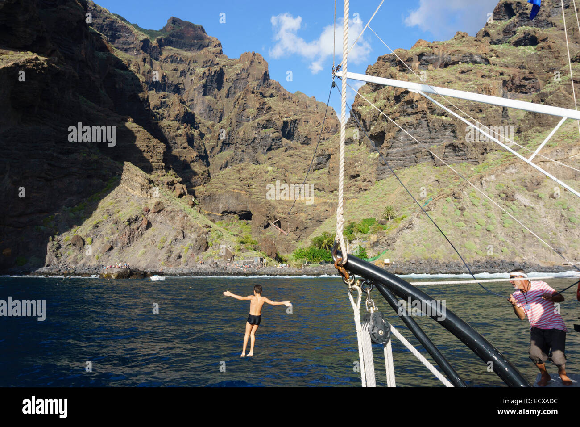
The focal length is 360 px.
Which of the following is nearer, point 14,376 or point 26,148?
point 14,376

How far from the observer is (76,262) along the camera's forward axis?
75.2 metres

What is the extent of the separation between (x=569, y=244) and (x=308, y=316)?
2508 inches

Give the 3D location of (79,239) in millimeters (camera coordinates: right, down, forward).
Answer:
(-46025, 5613, 77812)

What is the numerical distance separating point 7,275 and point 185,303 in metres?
61.0

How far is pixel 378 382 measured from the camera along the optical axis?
966cm

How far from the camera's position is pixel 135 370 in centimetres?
1084

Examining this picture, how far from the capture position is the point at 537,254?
66.1m

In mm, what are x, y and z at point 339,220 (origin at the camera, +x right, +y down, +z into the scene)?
(594, 88, 4246)

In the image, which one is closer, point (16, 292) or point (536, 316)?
point (536, 316)

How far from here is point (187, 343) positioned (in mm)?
14359

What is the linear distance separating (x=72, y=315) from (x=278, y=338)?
15803 mm

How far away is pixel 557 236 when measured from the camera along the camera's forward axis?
214 ft

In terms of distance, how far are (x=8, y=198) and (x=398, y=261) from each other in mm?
82816

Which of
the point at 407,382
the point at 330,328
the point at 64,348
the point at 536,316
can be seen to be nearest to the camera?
the point at 536,316

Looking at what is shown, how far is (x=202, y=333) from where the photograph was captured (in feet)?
53.6

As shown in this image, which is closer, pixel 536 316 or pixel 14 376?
pixel 536 316

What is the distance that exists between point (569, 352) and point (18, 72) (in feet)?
317

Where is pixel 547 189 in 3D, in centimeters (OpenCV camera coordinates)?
(5216, -493, 7212)

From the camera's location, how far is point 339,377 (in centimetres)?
995

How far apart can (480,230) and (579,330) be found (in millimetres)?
76578

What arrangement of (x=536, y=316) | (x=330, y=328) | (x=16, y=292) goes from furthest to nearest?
(x=16, y=292) → (x=330, y=328) → (x=536, y=316)

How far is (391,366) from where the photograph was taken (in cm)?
450
